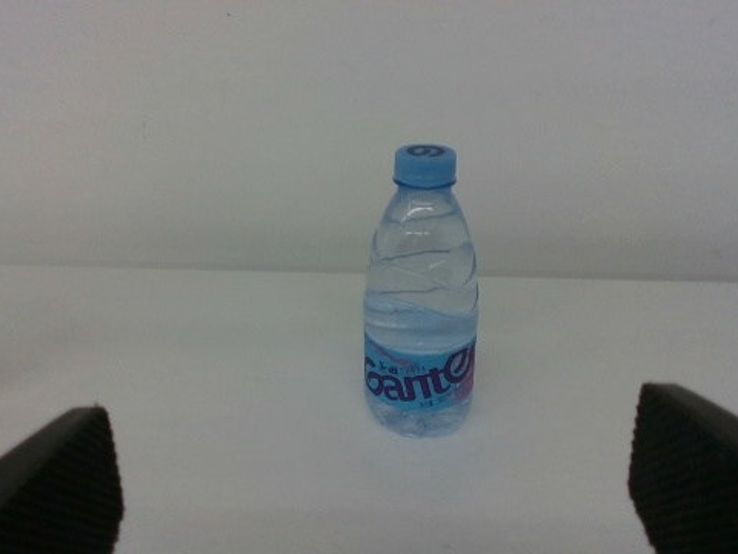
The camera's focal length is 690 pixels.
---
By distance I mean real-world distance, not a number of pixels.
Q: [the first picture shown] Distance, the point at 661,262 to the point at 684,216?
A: about 4.6 centimetres
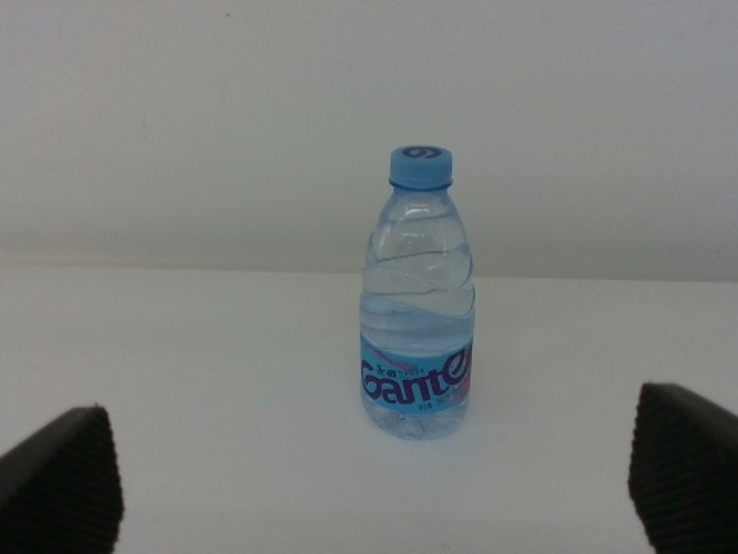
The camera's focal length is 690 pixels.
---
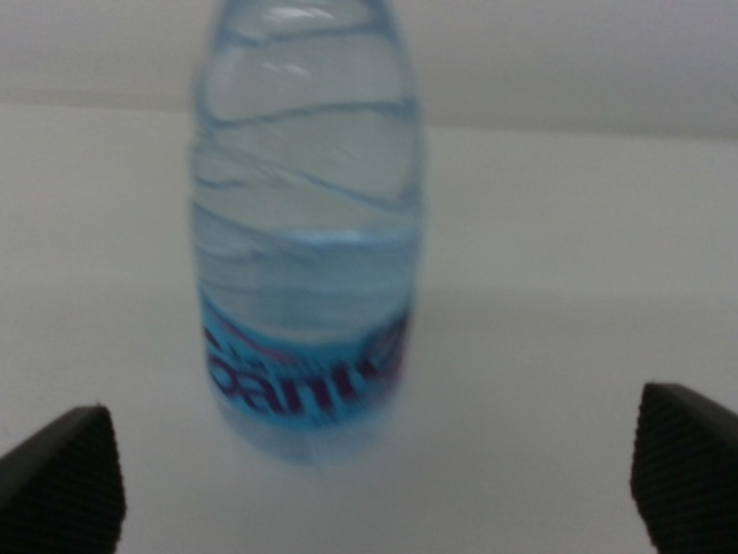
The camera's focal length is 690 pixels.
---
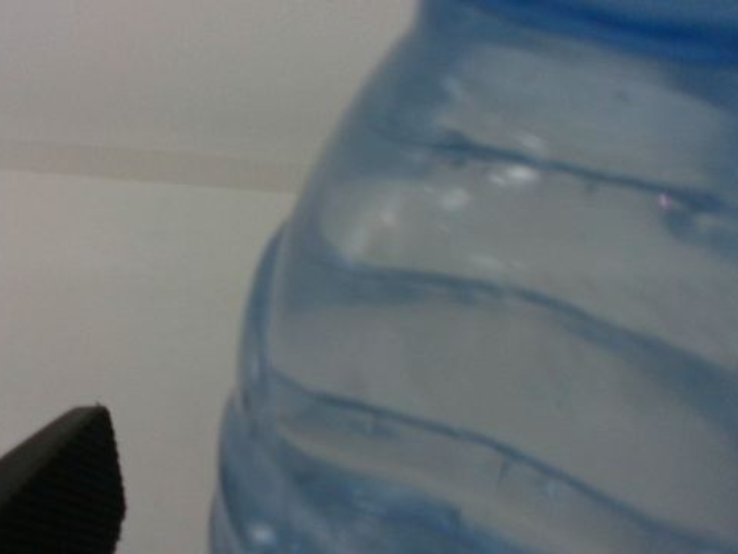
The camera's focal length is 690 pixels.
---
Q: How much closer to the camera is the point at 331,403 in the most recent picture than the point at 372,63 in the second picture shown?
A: 36.3 centimetres
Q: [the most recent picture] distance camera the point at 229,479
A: about 17.8 centimetres
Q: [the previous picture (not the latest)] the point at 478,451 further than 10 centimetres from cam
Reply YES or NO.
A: YES
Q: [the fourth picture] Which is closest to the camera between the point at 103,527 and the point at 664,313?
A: the point at 103,527
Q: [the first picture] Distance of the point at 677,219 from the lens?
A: about 62.8 centimetres
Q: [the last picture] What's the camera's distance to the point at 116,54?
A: about 31.5 centimetres
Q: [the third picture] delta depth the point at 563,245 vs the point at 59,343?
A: about 7.5 centimetres
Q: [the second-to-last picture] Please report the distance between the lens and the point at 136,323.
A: about 25.6 centimetres
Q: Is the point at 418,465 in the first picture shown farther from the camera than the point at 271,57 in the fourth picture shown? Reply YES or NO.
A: YES
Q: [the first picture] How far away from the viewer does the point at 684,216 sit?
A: about 62.6 centimetres
